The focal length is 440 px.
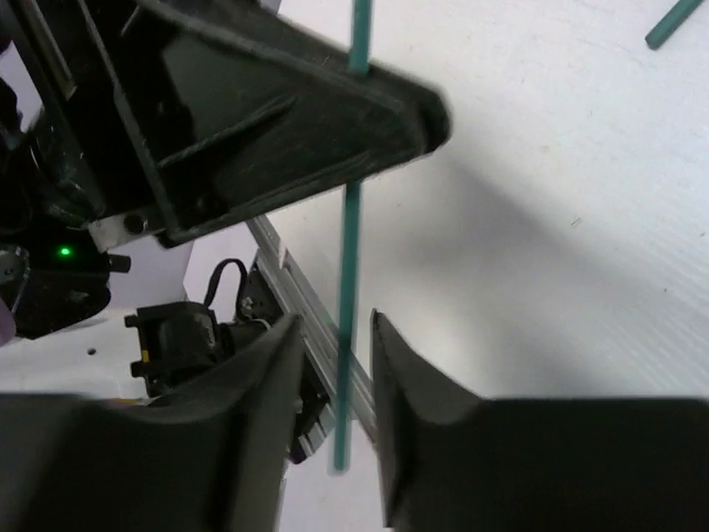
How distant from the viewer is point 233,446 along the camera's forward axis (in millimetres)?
66

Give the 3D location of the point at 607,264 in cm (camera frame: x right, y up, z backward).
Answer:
(13.3, 0.4, -22.6)

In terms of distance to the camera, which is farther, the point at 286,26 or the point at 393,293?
the point at 393,293

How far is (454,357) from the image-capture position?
0.995 ft

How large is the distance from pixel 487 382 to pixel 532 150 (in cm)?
14.8

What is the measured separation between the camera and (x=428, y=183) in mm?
324

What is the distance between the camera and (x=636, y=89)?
216 mm

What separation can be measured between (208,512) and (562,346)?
22.7cm

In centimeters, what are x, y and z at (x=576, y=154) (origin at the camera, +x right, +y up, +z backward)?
(12.3, 6.5, -23.9)

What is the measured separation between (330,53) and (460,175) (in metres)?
0.213

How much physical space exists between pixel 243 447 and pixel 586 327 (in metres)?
0.216

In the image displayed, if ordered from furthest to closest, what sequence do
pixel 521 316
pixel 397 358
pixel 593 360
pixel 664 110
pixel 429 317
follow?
pixel 429 317
pixel 521 316
pixel 593 360
pixel 664 110
pixel 397 358

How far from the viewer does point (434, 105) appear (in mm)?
101

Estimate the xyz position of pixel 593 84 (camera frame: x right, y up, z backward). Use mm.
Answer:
(129, 102, -232)

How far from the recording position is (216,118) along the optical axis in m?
0.124

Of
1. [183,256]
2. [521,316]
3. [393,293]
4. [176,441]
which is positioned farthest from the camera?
[183,256]

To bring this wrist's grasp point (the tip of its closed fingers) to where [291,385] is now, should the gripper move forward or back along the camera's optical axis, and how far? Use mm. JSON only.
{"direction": "back", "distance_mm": 24}

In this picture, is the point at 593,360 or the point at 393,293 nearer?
the point at 593,360

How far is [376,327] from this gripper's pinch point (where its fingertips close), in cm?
2.5

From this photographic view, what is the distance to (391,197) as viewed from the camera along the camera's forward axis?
355 millimetres

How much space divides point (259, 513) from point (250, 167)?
8.8cm

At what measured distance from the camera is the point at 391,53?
1.173 ft

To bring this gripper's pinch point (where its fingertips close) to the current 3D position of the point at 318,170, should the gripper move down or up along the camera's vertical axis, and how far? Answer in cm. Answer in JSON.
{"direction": "up", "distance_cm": 4.3}

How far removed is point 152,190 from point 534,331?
0.713ft

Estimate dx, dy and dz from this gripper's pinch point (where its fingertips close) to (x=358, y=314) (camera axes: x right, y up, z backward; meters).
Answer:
(0.009, -0.020, -0.238)

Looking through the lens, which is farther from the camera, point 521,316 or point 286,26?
point 521,316

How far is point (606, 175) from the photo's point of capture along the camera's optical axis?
0.742 ft
